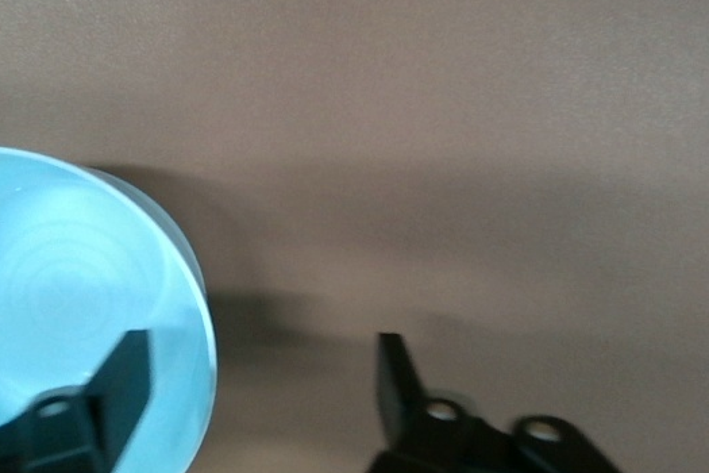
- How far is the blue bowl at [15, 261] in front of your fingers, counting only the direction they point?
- About 2.1 cm
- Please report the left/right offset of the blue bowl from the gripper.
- 8.9 cm left
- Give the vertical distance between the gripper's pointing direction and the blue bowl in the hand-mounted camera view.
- 2.4 cm up
